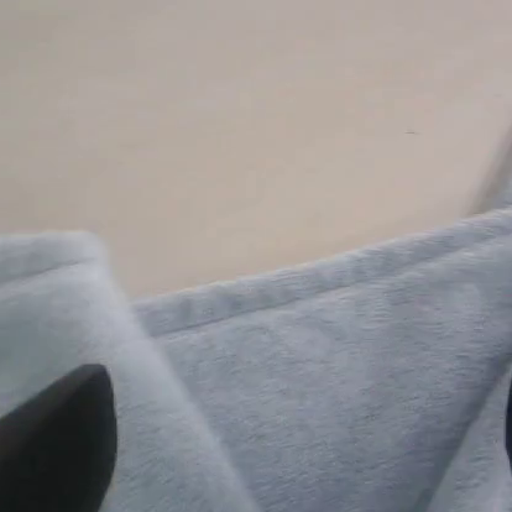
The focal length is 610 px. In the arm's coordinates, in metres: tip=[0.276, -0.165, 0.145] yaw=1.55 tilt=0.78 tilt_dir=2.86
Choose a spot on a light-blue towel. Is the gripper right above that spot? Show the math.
Light-blue towel: pixel (311, 408)
Going straight down, the gripper lands at: (226, 481)
Offset right in the image ~ 0.037 m
Offset up in the image ~ 0.032 m
Image right, in the arm's axes = (cos(yaw), sin(yaw)) = (cos(1.55), sin(1.55)) = (0.021, 1.000)
Image up, in the arm's axes = (-sin(yaw), cos(yaw)) = (-1.000, 0.021)
Move = offset right * image right + offset up * image up = 0.037 * (0.021, 1.000) + 0.032 * (-1.000, 0.021) = (-0.031, 0.038) m
New position = tip + move = (0.276, -0.165) + (-0.031, 0.038) = (0.245, -0.127) m
Distance to move = sqrt((-0.031)**2 + 0.038**2) = 0.049 m
Lined up (within 0.02 m)? 0.049 >= 0.02, so no
